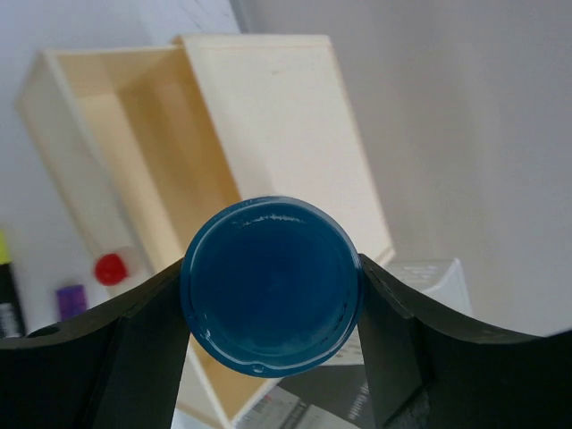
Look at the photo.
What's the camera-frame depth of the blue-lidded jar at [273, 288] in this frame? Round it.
Estimated at 12 centimetres.
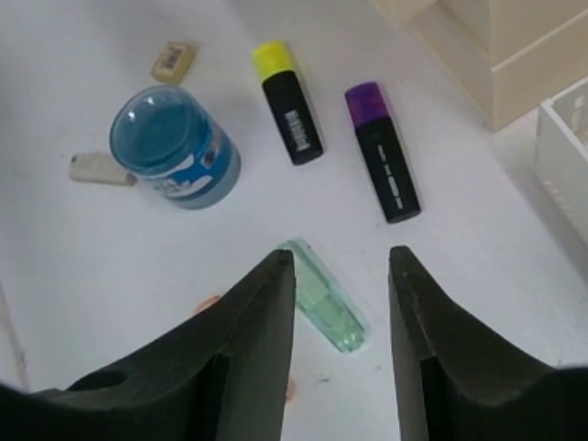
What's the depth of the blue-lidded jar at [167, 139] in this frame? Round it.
Estimated at 39 centimetres.
